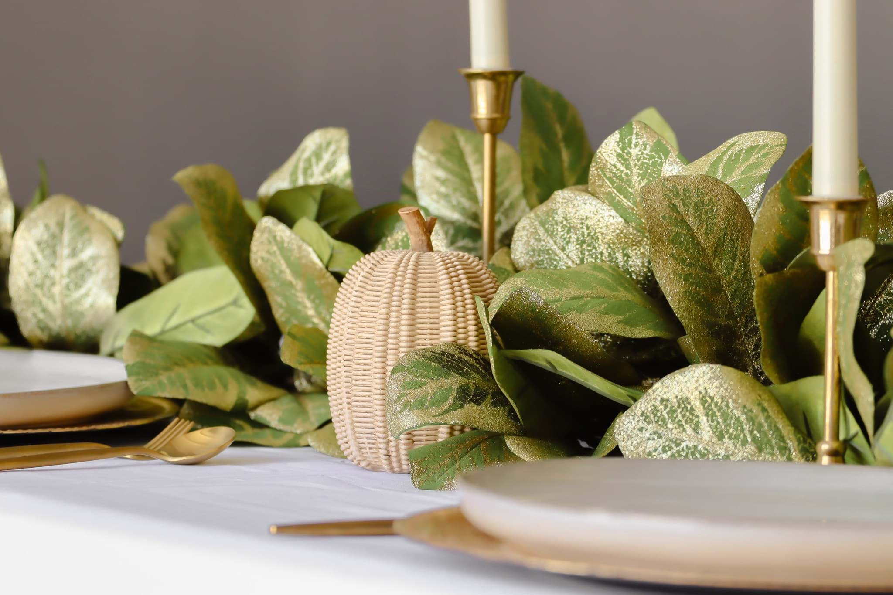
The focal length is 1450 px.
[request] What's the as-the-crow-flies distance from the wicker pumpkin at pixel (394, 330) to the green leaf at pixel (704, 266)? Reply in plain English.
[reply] The actual distance between the wicker pumpkin at pixel (394, 330) and the green leaf at pixel (704, 266) is close to 8.0 inches.
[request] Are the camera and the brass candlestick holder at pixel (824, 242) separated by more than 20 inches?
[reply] Yes
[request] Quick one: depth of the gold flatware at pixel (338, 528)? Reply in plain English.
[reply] The distance between the camera and the gold flatware at pixel (338, 528) comes out to 28.4 inches.
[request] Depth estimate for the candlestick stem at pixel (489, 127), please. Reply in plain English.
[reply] From where the picture was taken, the candlestick stem at pixel (489, 127) is about 42.5 inches away.
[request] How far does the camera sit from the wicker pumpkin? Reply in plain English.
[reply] The depth at the wicker pumpkin is 36.1 inches.
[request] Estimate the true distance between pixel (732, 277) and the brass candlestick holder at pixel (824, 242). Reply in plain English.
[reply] From pixel (732, 277) to the brass candlestick holder at pixel (824, 242) it is 3.4 inches.
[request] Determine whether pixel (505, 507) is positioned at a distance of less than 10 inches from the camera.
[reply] No
